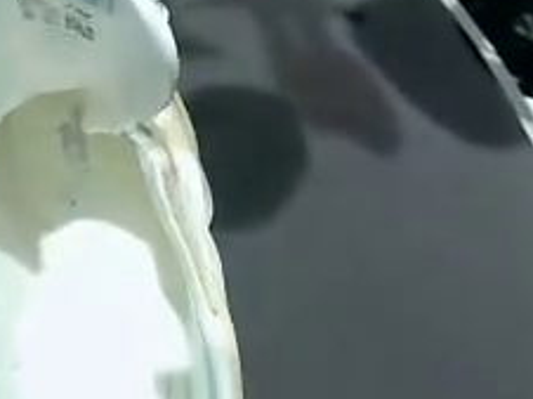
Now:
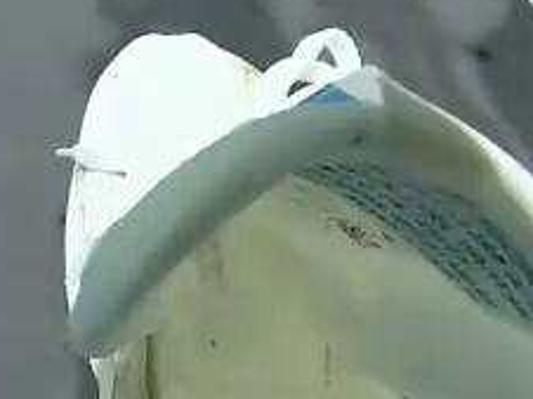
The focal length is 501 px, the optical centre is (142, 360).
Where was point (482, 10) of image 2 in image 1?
out of view
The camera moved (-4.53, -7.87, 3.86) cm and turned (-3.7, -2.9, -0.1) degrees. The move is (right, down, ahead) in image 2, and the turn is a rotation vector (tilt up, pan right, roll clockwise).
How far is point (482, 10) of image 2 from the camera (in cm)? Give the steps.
Same point in image 1: out of view, so can't triangulate
Depth by eye ≈ 23.7 cm
